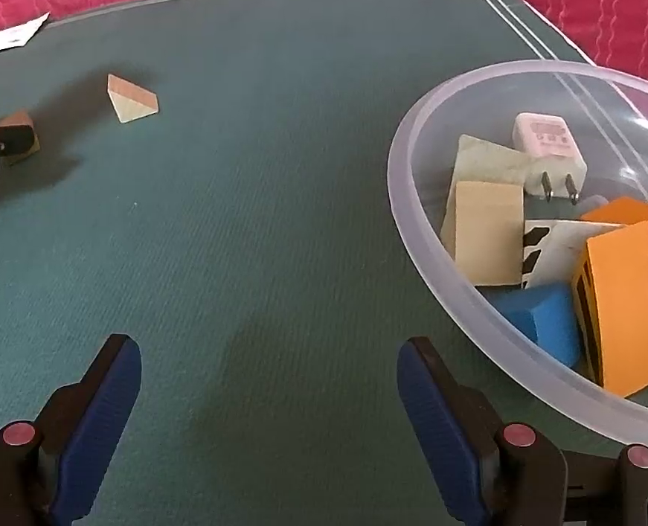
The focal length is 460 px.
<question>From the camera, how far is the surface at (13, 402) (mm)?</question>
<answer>144 millimeters.</answer>
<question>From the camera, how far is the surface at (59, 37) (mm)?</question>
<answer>456 millimeters.</answer>
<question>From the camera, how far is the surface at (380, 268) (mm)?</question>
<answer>183 millimeters.</answer>
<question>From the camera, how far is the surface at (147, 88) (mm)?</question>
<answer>315 millimeters.</answer>
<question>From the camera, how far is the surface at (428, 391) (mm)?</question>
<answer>94 millimeters.</answer>
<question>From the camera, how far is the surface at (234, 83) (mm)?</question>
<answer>304 millimeters.</answer>
